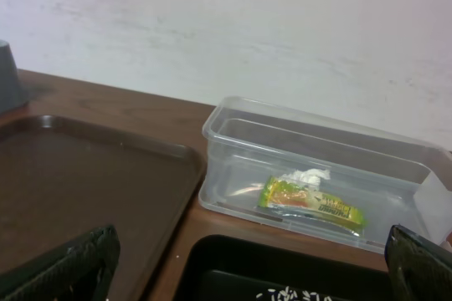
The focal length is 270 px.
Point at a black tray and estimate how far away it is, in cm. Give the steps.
Pixel: (235, 267)
Endpoints: (185, 268), (364, 268)
Size in the image = 364 − 185 = 179 px
Actual size ≈ 16.3 cm
Depth = focal length × actual size / size in the image = 270 × 16.3 / 179 = 24.6 cm
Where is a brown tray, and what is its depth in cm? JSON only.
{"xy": [79, 176], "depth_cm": 34.2}
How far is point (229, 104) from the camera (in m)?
0.375
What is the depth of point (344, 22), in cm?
51.3
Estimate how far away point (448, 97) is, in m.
0.564
